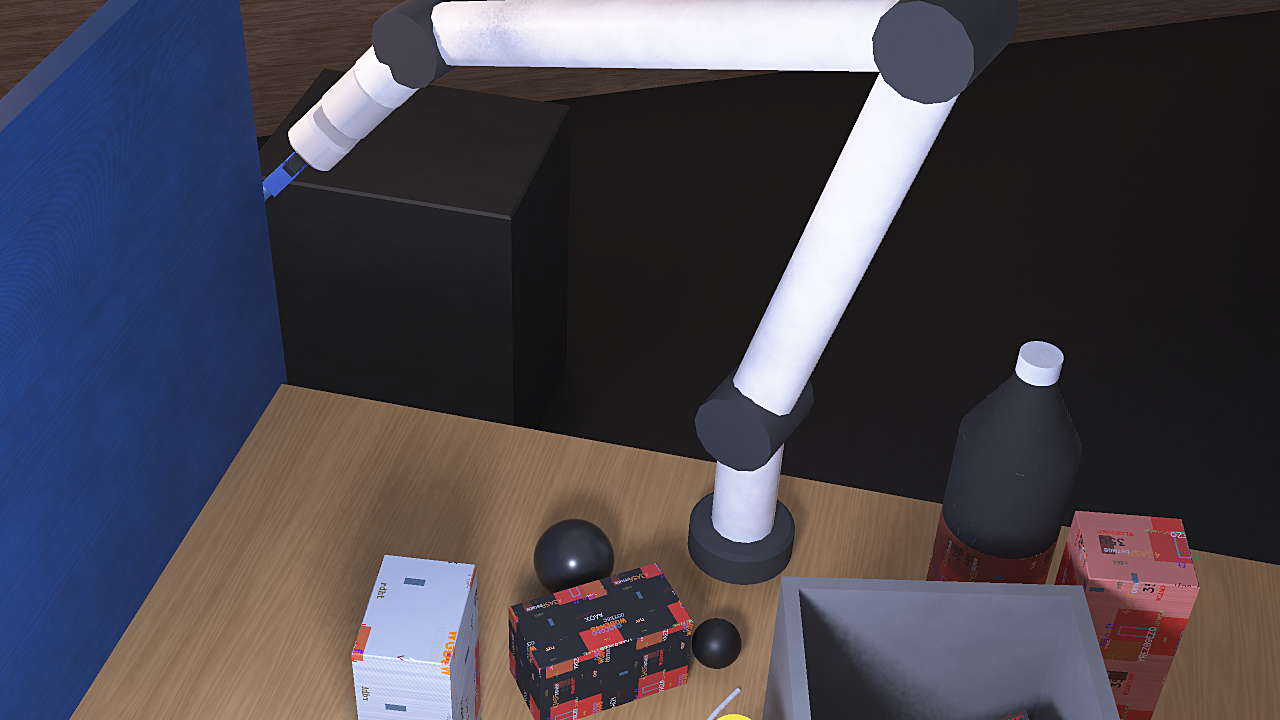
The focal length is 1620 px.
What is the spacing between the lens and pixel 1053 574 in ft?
4.548

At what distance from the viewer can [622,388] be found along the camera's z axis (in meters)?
2.917

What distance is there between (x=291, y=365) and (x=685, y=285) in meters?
0.855

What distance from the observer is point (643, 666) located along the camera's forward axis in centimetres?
124.0

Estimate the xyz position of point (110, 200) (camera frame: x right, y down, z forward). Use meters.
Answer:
(-0.377, -0.113, 1.152)

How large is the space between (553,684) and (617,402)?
1688mm

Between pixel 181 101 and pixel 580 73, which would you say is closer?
pixel 181 101

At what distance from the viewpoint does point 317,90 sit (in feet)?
8.619

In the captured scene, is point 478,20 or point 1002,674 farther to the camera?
point 478,20

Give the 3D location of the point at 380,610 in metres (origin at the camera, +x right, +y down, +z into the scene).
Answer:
(-0.176, 0.170, 1.097)

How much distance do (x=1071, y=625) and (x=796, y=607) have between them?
0.182 m

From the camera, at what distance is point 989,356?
3032mm

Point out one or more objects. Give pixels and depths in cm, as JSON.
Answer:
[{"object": "ball", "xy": [716, 643], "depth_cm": 126.5}]

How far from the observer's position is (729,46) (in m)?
1.118

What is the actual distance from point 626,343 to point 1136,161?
4.374ft

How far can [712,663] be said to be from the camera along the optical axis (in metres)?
1.270

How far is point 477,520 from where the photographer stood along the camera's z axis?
4.624 ft
